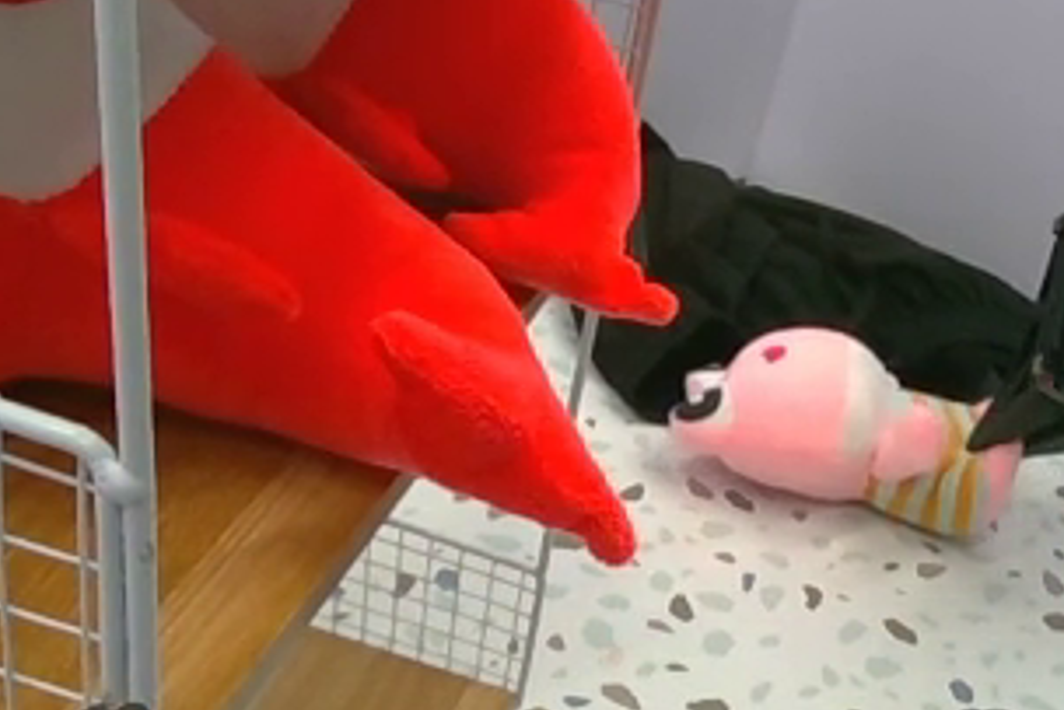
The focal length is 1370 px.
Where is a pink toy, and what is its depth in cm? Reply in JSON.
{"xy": [803, 414], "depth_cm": 72.2}
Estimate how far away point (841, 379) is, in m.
0.722
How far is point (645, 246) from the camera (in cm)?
93.8
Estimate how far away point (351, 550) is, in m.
0.271
